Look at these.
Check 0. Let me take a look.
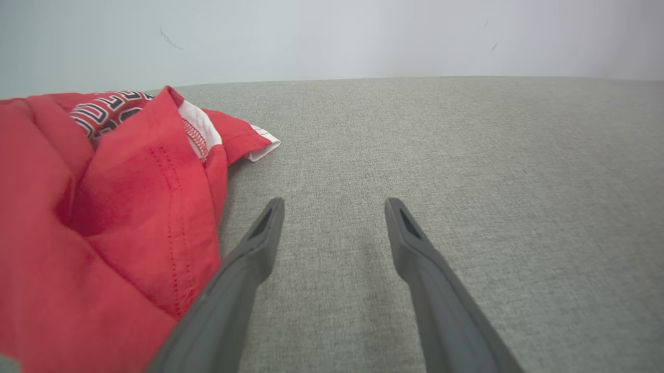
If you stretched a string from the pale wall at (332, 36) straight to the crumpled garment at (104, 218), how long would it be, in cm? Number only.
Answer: 40.8
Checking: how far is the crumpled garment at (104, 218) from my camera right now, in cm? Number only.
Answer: 10.0
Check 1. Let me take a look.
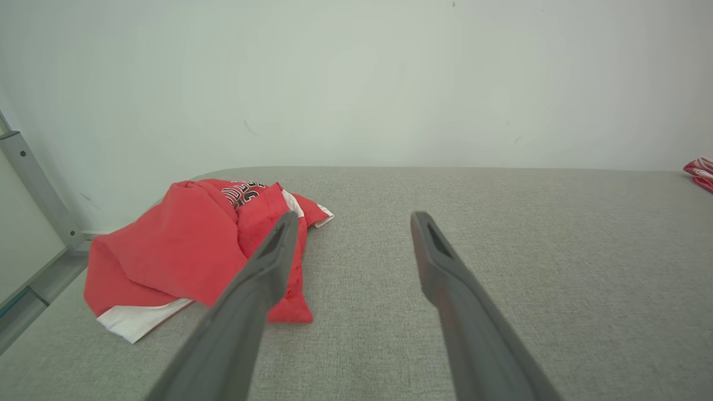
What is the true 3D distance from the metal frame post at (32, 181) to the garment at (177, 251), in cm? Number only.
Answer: 66.7
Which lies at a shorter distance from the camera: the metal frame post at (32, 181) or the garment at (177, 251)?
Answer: garment
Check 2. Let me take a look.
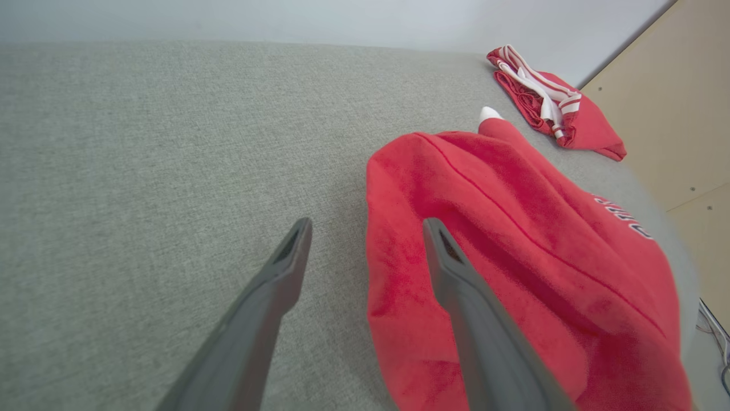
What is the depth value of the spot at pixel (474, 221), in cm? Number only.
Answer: 11.3
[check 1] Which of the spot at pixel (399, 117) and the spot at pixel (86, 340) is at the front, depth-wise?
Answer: spot at pixel (86, 340)
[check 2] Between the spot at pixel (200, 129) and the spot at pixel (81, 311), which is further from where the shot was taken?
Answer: spot at pixel (200, 129)
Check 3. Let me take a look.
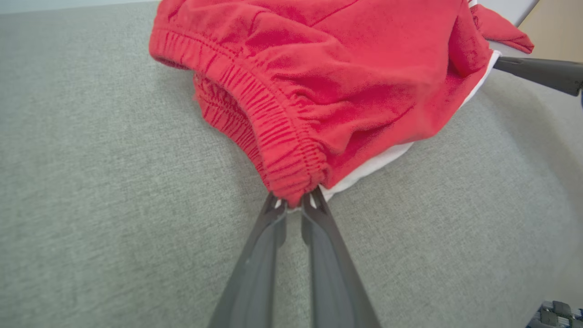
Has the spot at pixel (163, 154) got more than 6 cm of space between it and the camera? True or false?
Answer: true
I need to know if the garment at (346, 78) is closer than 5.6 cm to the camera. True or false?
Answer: false
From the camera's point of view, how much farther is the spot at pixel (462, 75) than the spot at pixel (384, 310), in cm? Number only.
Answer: 9.5
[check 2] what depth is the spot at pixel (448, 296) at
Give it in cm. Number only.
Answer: 7.9
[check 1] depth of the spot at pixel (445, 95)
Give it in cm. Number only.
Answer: 53.9
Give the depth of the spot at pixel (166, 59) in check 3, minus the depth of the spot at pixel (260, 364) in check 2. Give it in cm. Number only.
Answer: 5.9
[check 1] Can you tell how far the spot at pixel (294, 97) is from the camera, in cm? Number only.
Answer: 53.9
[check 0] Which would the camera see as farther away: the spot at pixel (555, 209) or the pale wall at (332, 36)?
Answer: pale wall at (332, 36)
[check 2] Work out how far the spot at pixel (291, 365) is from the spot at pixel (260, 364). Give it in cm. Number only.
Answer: 5.6
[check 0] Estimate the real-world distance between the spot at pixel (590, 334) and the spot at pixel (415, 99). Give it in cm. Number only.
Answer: 20.2
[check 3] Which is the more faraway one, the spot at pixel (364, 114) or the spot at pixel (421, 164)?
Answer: spot at pixel (421, 164)
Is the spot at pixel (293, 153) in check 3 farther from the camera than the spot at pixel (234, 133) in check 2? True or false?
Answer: false
